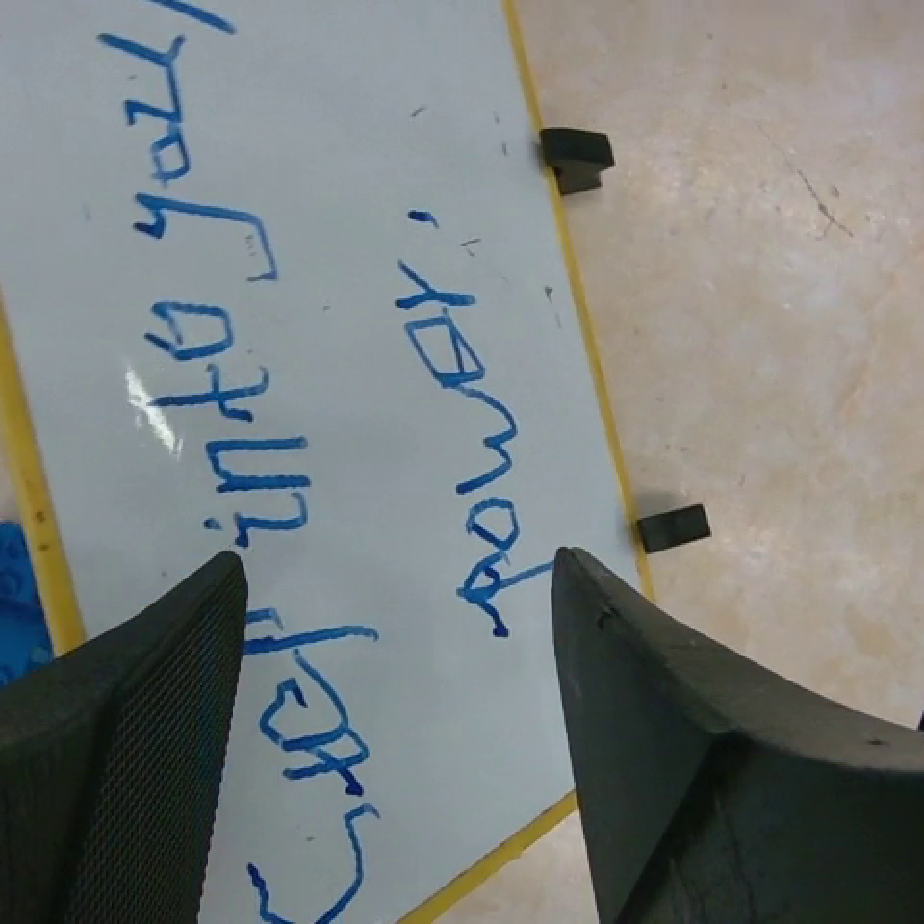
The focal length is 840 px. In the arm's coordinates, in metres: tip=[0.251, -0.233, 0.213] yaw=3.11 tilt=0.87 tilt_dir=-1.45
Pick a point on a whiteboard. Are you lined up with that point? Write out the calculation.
Whiteboard: pixel (256, 178)
Where the gripper would land if it went straight down: (458, 523)
Error right in the picture ≈ -0.051 m
Error up in the picture ≈ 0.094 m
Picture right, in the arm's axes = (cos(yaw), sin(yaw)) = (cos(3.11), sin(3.11)) = (-1.000, 0.032)
Picture up, in the arm's axes = (-sin(yaw), cos(yaw)) = (-0.032, -1.000)
Move = error right · picture right + error up · picture up = -0.051 · (-1.000, 0.032) + 0.094 · (-0.032, -1.000) = (0.048, -0.096) m
Target = tip + move = (0.251, -0.233) + (0.048, -0.096) = (0.299, -0.329) m
Length of the move = √(0.048² + (-0.096)²) = 0.107 m
Lined up (within 0.02 m)? 0.107 ≥ 0.02, so no
